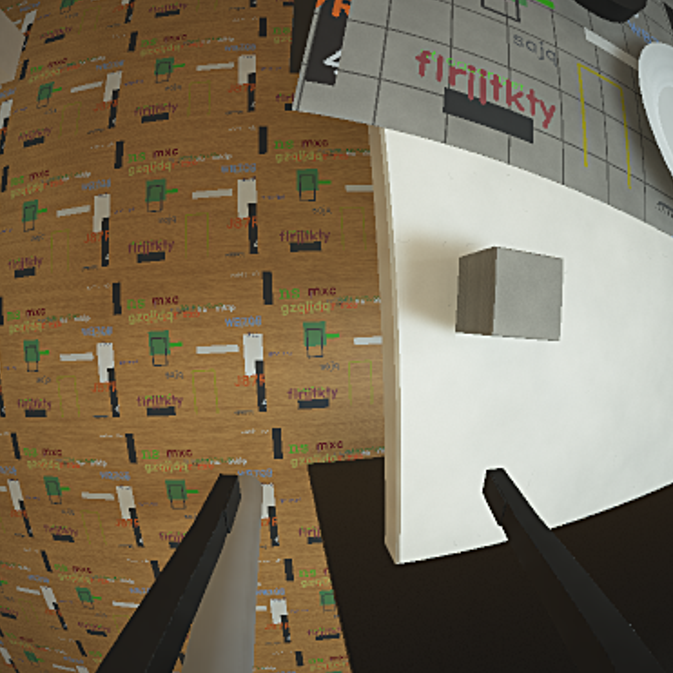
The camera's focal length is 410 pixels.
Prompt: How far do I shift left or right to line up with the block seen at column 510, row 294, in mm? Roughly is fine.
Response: right 66

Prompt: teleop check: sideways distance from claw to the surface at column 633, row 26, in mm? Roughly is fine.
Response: right 254

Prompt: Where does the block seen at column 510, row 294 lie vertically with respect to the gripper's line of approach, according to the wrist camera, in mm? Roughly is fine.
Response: up 61

